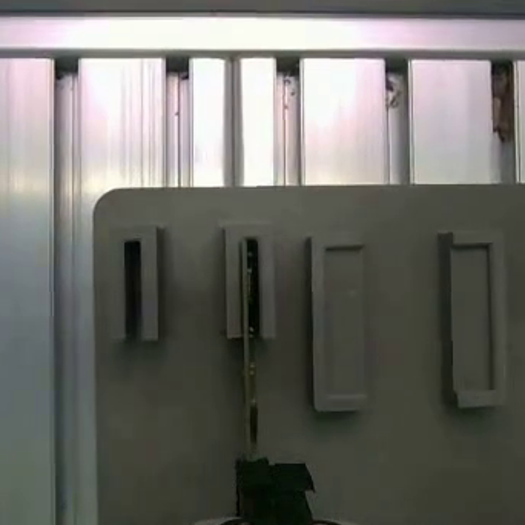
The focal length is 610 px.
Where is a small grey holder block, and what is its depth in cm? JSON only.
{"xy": [472, 257], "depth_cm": 20.3}
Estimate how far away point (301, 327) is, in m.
0.208
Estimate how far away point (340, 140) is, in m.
0.219
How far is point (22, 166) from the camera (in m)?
0.216
